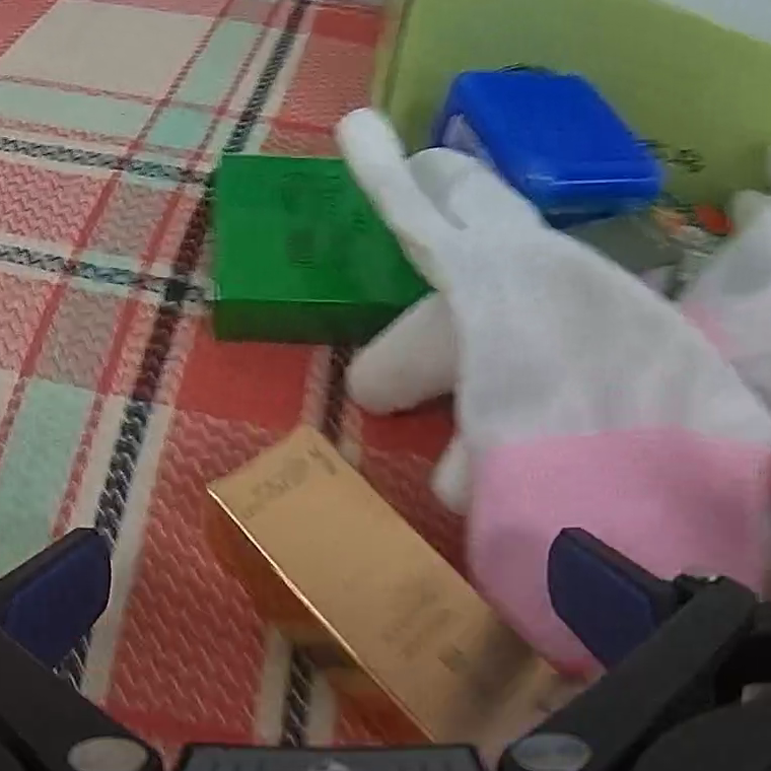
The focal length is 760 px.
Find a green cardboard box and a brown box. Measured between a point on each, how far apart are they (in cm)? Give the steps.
Green cardboard box: at (708, 40), depth ≈ 21.4 cm
Brown box: at (326, 557), depth ≈ 15.5 cm
Gap across the image ≈ 19.6 cm
Depth gap = 21.4 − 15.5 = 5.9 cm
Distance = √(gap across the image² + depth gap²) = √(19.6² + 5.9²) = 20.5 cm
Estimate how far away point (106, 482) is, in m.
0.181
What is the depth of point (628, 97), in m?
0.239
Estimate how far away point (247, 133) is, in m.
0.272
